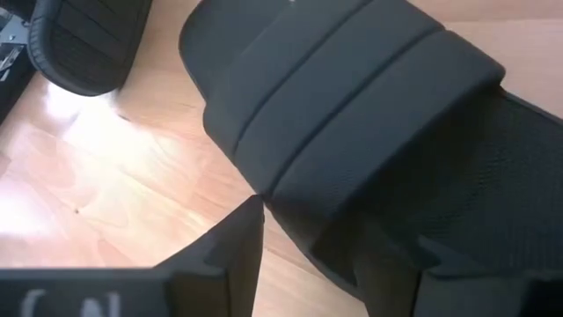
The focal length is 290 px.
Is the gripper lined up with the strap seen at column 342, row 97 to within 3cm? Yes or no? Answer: No.
